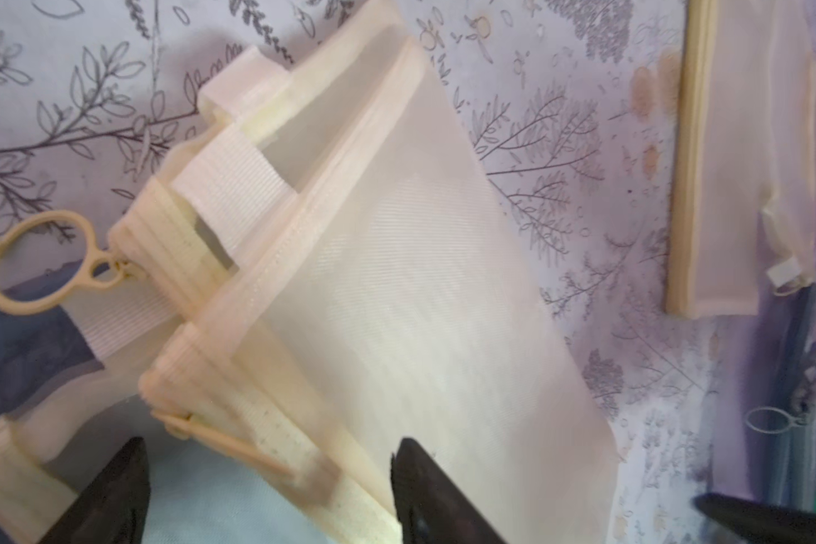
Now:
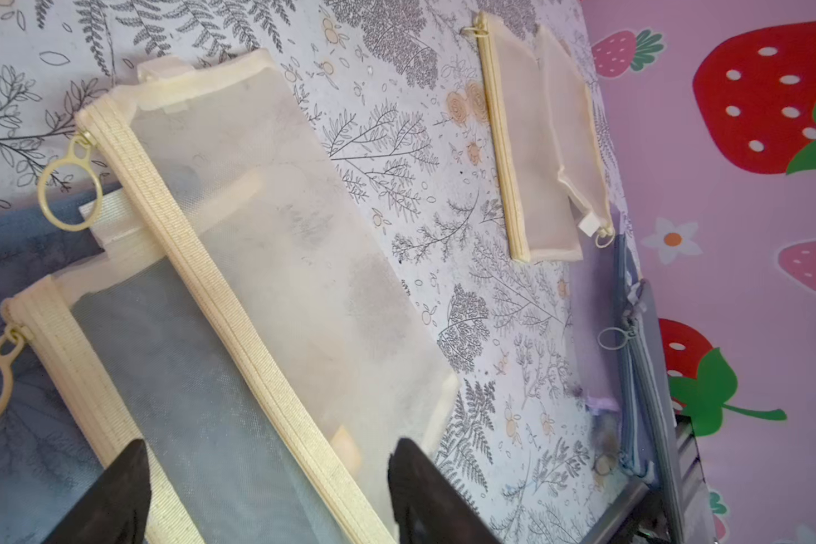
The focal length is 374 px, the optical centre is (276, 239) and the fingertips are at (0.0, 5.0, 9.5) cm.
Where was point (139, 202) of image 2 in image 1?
[168, 283]
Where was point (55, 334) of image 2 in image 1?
[23, 505]
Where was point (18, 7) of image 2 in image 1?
out of view
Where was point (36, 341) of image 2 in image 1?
out of view
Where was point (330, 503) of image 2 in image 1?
out of view
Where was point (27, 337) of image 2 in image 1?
out of view
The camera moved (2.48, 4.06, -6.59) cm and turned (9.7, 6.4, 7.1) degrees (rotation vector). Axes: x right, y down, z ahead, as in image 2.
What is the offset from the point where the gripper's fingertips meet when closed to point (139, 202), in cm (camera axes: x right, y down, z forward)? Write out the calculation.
Match in image 1: (168, 283)
Lens distortion: small
Corrected for the turn = (168, 283) rotated by (-9.7, -6.4, -7.1) degrees = (127, 369)
Shift in y = 369 - 202 = 167 px
Pixels from centre = 369 - 239 = 130 px
Depth = (focal length · move down - pixels from centre · move ahead) / shift = (374 · 4.06 - 130 · (-6.59)) / 167 = (1518.44 - (-856.7)) / 167 = 2375.14 / 167 = 14.2 cm
Right of the camera = (x - centre x) · depth / focal length = (139 - 276) · 14.2 / 374 = -5.2 cm
Down from the camera = (y - centre y) · depth / focal length = (202 - 239) · 14.2 / 374 = -1.4 cm
From the fingertips = (right, down, depth) - fingertips = (-5.2, -1.4, 14.2) - (0.0, 5.0, 9.5) = (-5.2, -6.4, 4.7) cm
Between the fingers? no
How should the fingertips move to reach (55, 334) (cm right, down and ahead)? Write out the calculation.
Match in image 1: (23, 505)
Lens distortion: small
Corrected for the turn = (23, 505) rotated by (-9.7, -6.4, -7.1) degrees = (-46, 691)
Shift in y = 691 - 334 = 357 px
Pixels from centre = 691 - 239 = 452 px
Depth = (focal length · move down - pixels from centre · move ahead) / shift = (374 · 4.06 - 452 · (-6.59)) / 357 = (1518.44 - (-2978.68)) / 357 = 4497.12 / 357 = 12.6 cm
Right of the camera ≈ -7.4 cm
Down from the camera ≈ 3.0 cm
From the fingertips = (right, down, depth) - fingertips = (-7.4, 3.0, 12.6) - (0.0, 5.0, 9.5) = (-7.4, -2.0, 3.1) cm
Between the fingers? no
